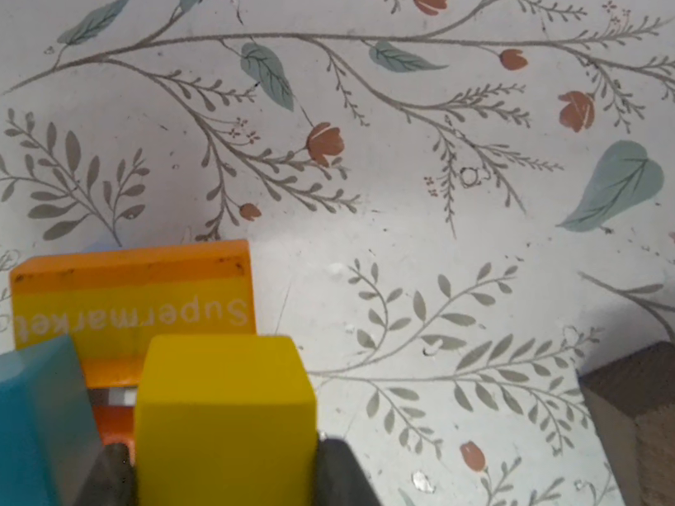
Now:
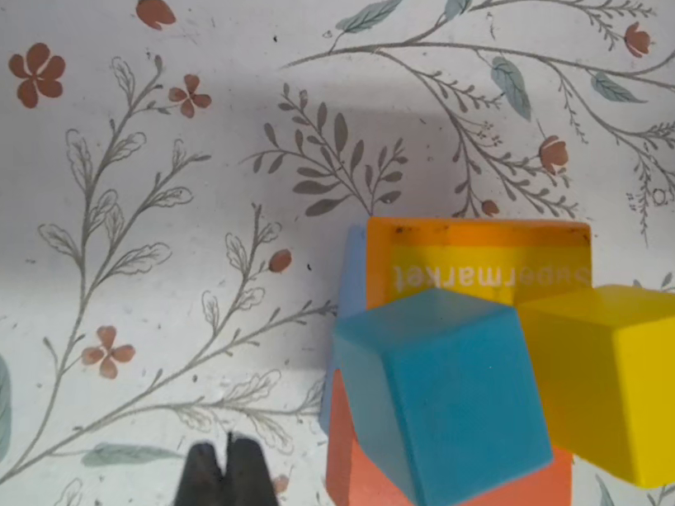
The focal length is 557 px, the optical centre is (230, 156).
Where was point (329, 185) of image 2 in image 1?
[65, 206]
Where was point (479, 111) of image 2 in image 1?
[230, 108]
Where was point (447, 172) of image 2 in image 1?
[196, 179]
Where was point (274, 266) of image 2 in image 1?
hidden
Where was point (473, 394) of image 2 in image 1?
out of view
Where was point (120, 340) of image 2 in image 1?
out of view
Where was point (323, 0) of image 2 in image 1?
[41, 14]
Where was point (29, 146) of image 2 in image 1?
out of view
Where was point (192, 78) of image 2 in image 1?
out of view
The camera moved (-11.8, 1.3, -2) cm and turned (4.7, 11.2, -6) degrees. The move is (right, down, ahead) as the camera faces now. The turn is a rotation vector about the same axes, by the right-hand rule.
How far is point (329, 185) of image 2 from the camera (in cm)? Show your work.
Same point in image 1: (65, 206)
Lens distortion: small
Without the rotation = (65, 206) rotated by (-4.7, -11.2, 6) degrees = (-72, 233)
Parallax in x = -72 - 329 = -401 px
Pixels from centre = -72 - 230 = -302 px
Depth = (focal length * move right - pixels from centre * move ahead) / parallax = (557 * (-11.8) - (-302) * (-2)) / (-401) = (-6572.6 - 604) / (-401) = -7176.6 / (-401) = 17.9 cm
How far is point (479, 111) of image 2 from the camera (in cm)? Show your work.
Same point in image 1: (230, 108)
Lens distortion: small
Without the rotation = (230, 108) rotated by (-4.7, -11.2, 6) degrees = (123, 148)
Parallax in x = 123 - 479 = -356 px
Pixels from centre = 123 - 230 = -107 px
Depth = (focal length * move right - pixels from centre * move ahead) / parallax = (557 * (-11.8) - (-107) * (-2)) / (-356) = (-6572.6 - 214) / (-356) = -6786.6 / (-356) = 19.1 cm
